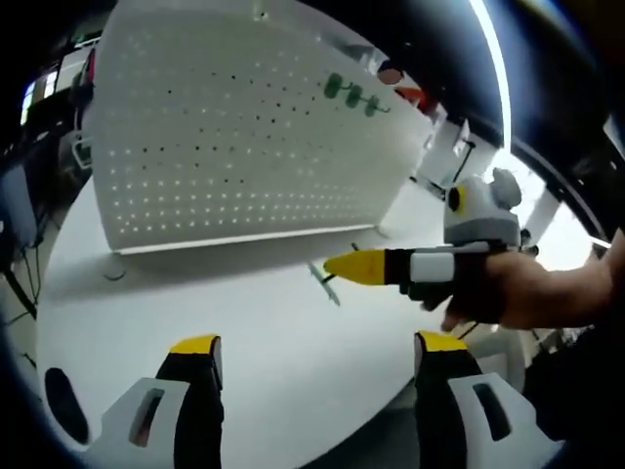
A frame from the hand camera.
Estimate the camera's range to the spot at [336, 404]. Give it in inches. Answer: 8.3 in
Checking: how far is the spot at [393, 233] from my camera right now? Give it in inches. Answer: 26.6 in
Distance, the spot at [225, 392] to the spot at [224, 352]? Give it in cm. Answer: 5.6 cm
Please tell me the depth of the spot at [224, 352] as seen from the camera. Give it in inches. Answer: 8.7 in
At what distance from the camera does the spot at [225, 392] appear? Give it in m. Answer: 0.178 m
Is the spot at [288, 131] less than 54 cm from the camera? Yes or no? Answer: yes
